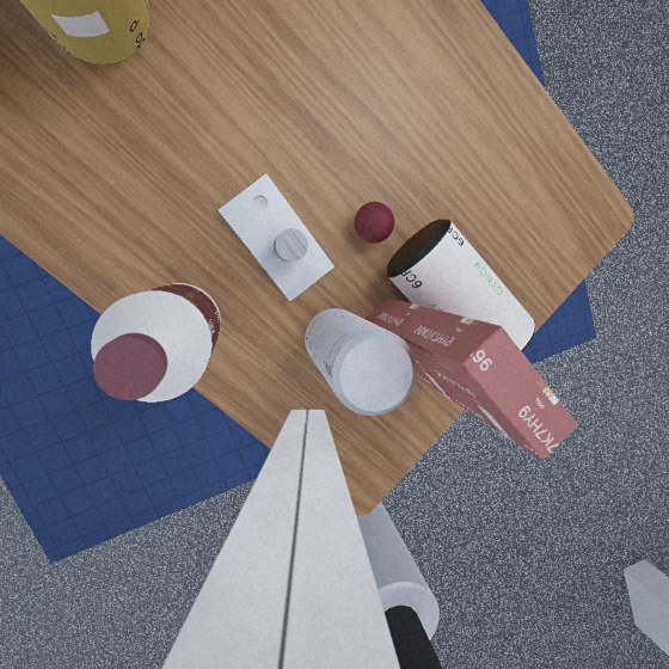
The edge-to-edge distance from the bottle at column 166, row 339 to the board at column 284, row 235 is 4.9 centimetres.
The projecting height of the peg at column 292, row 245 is 3.3 centimetres.
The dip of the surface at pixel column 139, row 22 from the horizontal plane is 90 deg.
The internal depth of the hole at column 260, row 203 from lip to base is 0.4 centimetres.
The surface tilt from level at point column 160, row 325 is 60 deg.
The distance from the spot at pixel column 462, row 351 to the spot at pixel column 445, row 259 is 12.4 centimetres.
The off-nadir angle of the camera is 15 deg.
